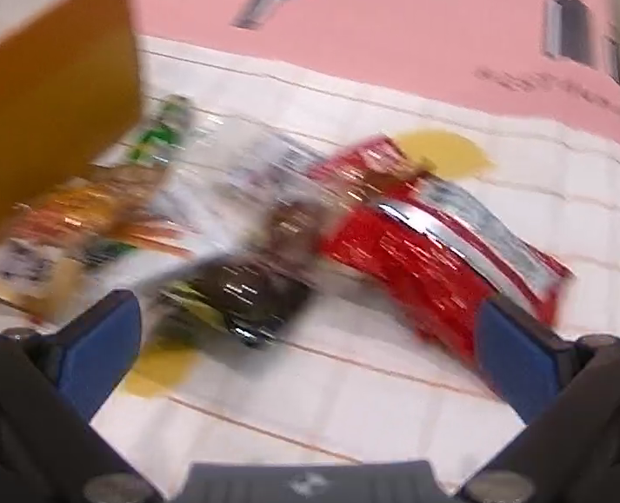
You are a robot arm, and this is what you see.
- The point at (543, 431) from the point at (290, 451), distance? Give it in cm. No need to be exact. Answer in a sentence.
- The straight-line distance between the point at (543, 431) and the point at (290, 451) is 23 centimetres.
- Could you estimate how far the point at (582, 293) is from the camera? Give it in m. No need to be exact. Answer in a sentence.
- Measured from the camera, the point at (582, 293) is 0.34 metres away.
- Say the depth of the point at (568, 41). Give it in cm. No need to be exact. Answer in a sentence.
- Relative to the camera, the point at (568, 41) sits at a depth of 49 centimetres.
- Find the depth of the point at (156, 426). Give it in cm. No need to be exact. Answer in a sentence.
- In camera coordinates, the point at (156, 426) has a depth of 29 centimetres.
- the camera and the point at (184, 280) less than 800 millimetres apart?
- Yes
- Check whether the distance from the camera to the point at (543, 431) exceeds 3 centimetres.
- Yes
